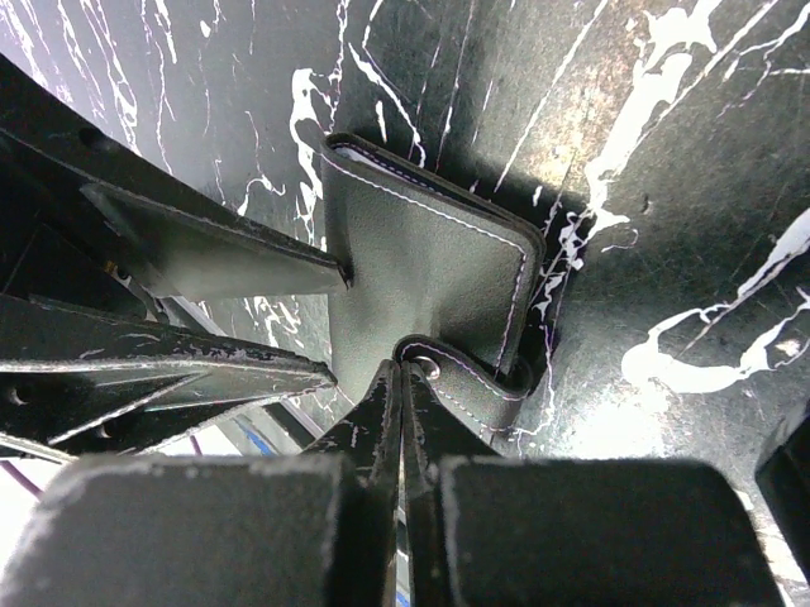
Is the gripper's aim off the wallet by no more than 2 in? Return JSON.
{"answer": true}
